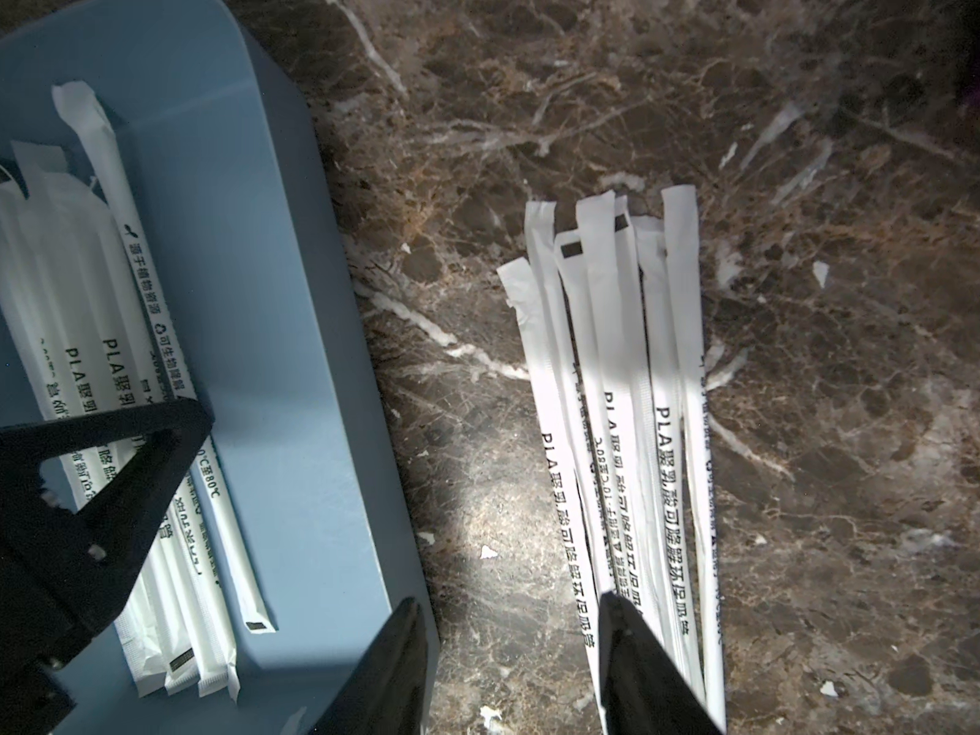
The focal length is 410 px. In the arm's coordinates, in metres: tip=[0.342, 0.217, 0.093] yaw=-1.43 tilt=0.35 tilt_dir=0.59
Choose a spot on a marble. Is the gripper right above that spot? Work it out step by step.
Marble: pixel (908, 476)
Spot straight below the gripper: (541, 477)
Offset right in the image ≈ 0.135 m
Offset up in the image ≈ 0.009 m
Image right, in the arm's axes = (cos(yaw), sin(yaw)) = (cos(-1.43), sin(-1.43)) = (0.140, -0.990)
Image up, in the arm's axes = (-sin(yaw), cos(yaw)) = (0.990, 0.140)
Move = offset right × image right + offset up × image up = 0.135 × (0.140, -0.990) + 0.009 × (0.990, 0.140) = (0.028, -0.132) m
New position = tip + move = (0.342, 0.217) + (0.028, -0.132) = (0.370, 0.085) m
Length of the move = √(0.028² + (-0.132)²) = 0.135 m
Lined up (within 0.02 m)? 0.135 ≥ 0.02, so no
